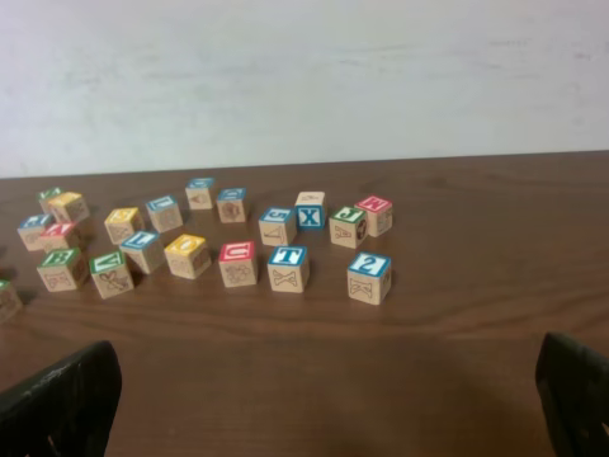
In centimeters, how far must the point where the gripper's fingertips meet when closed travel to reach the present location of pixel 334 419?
19.2

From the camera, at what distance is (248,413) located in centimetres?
27.6

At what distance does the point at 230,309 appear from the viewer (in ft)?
1.199

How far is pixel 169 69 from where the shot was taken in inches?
22.66

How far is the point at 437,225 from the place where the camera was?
448 mm

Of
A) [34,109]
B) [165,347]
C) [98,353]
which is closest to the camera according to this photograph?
[98,353]

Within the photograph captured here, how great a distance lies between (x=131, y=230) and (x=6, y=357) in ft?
0.549

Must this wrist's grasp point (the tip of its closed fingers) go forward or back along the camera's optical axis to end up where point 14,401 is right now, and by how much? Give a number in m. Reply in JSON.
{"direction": "back", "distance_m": 0.027}

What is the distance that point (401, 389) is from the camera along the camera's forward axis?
10.94 inches

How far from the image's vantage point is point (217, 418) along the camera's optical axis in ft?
0.902

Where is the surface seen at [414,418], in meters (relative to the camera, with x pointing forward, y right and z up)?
(0.259, 0.070, -0.121)

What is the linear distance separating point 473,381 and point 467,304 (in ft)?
0.256

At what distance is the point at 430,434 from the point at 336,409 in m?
0.060

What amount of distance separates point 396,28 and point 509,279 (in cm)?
35.1

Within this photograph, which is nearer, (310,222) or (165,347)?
(165,347)

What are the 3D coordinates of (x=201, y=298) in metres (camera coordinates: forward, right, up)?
(0.381, -0.094, -0.064)

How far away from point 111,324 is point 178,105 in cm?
35.3

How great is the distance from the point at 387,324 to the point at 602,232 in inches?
10.18

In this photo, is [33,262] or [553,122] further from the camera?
[553,122]

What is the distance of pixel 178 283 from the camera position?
40.3cm

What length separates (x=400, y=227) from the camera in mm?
450

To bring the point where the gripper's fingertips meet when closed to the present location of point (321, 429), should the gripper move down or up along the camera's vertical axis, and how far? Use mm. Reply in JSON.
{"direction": "down", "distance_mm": 93}

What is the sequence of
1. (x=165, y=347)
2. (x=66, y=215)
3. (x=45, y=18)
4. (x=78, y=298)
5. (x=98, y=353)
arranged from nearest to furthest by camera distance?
(x=98, y=353)
(x=165, y=347)
(x=78, y=298)
(x=66, y=215)
(x=45, y=18)

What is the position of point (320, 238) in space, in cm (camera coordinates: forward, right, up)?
(44.8, 1.8, -1.0)

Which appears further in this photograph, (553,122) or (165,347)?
(553,122)

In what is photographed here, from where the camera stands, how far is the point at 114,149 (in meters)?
0.649

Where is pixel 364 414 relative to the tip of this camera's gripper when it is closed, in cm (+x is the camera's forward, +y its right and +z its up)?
(17.0, 3.6, -8.6)
